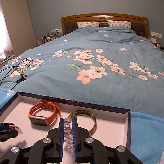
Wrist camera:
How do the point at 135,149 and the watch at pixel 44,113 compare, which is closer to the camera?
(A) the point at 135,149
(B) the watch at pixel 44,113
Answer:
(A) the point at 135,149
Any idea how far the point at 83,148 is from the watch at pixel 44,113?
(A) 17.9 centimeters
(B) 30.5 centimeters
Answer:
(A) 17.9 centimeters
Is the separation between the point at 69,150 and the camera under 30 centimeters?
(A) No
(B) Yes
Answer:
(B) Yes
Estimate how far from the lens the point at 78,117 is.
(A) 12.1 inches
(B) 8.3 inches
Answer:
(B) 8.3 inches
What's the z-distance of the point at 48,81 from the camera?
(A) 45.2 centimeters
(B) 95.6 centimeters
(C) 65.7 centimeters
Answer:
(A) 45.2 centimeters
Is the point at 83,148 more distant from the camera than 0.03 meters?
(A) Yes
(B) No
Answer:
(A) Yes
